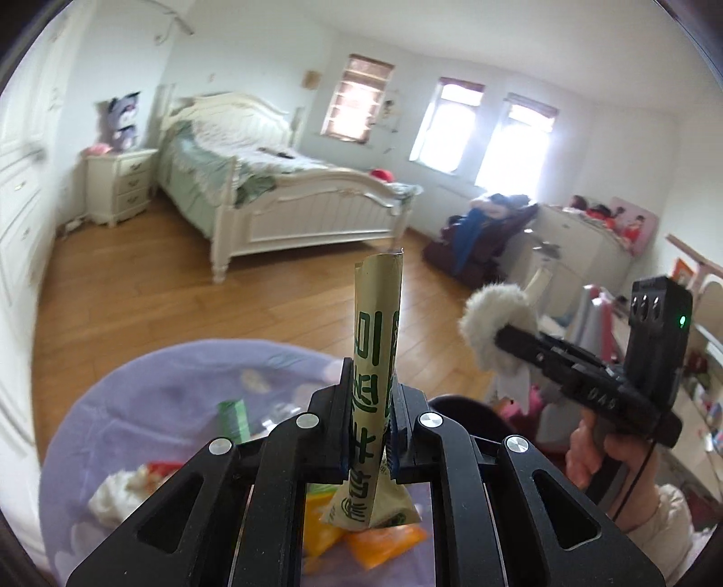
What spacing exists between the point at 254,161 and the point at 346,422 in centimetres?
163.5

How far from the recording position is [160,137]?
1988 mm

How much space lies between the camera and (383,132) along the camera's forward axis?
3476 millimetres

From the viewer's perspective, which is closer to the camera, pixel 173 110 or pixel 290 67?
pixel 173 110

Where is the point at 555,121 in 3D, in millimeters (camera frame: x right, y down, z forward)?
(2240, -2082, 2161)

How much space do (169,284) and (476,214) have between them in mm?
2520

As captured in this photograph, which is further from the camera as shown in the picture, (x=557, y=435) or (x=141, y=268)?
(x=141, y=268)

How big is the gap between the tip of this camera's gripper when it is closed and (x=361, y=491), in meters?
0.058

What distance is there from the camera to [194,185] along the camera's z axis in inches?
58.73

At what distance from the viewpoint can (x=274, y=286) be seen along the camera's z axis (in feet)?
5.170

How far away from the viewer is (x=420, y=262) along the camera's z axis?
2723 millimetres

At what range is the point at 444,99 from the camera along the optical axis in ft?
9.701

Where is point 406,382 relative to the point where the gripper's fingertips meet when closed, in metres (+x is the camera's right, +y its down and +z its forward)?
(0.202, 0.349, 1.115)

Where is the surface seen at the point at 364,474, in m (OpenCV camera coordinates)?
(0.001, 0.059, 0.082)

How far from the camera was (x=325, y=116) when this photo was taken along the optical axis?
3.345 meters

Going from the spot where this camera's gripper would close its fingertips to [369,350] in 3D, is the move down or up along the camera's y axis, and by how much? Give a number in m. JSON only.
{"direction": "up", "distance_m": 0.021}

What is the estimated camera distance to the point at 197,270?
145.8cm

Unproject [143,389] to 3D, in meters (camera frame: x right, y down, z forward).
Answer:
(-0.272, 0.111, 0.253)

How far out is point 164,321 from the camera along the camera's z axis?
3.429 ft

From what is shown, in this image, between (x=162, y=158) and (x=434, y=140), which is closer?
(x=162, y=158)

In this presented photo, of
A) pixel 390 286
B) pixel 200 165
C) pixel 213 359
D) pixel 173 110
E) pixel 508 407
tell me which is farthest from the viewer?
pixel 173 110

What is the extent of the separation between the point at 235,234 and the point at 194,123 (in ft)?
6.536

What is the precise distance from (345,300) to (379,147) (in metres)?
2.887

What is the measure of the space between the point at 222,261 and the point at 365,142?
10.453 feet

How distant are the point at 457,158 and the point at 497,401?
10.661 feet

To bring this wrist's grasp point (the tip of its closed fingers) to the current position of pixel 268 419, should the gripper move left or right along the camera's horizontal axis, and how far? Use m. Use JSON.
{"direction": "left", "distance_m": 0.115}

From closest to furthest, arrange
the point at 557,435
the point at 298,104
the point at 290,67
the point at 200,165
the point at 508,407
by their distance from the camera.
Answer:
the point at 557,435
the point at 508,407
the point at 200,165
the point at 290,67
the point at 298,104
